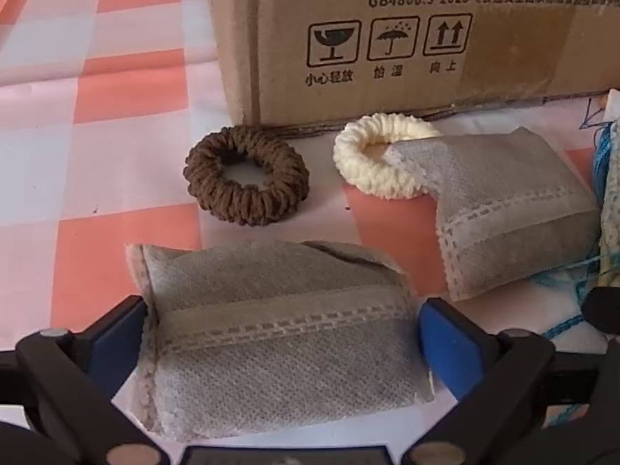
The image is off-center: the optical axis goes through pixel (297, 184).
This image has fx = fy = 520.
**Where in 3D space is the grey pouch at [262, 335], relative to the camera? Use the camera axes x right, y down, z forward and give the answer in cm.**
-0.6, 4.0, 13.4

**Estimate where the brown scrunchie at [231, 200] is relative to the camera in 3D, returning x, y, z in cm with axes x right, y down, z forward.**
-1.9, 0.6, 18.1

